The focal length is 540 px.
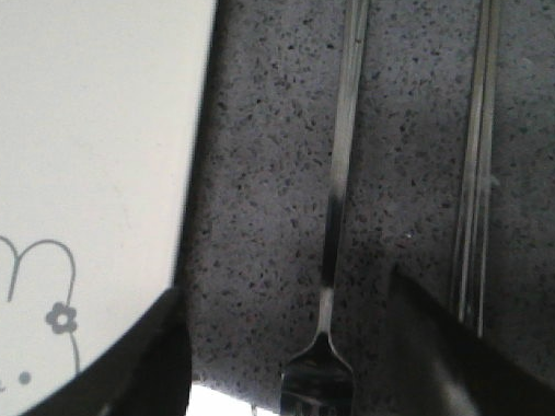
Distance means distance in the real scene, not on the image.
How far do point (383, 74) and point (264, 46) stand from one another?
1.93 inches

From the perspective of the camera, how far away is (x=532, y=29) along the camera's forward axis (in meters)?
0.21

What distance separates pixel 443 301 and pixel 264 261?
0.07m

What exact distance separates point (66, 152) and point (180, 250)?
0.197 ft

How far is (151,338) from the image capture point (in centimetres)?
9.1

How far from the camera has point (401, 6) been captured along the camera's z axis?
8.37 inches

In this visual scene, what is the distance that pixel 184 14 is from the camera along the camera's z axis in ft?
0.71

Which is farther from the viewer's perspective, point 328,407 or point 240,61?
point 240,61

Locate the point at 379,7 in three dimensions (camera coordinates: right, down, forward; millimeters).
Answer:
(41, -81, 213)

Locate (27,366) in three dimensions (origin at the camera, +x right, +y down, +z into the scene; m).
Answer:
(-0.091, 0.057, 0.201)

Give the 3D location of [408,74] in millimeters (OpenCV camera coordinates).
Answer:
(51, -52, 209)

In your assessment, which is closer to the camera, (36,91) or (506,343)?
(506,343)

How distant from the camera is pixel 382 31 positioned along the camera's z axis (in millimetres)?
212

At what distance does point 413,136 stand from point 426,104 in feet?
0.04

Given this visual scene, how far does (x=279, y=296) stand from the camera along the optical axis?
0.656 feet

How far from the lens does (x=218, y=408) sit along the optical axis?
0.643ft

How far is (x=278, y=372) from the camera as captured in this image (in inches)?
7.73

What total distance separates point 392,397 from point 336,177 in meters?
0.08

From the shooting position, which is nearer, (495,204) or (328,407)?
(328,407)

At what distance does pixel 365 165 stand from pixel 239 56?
0.07 meters

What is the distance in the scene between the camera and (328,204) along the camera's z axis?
8.00 inches
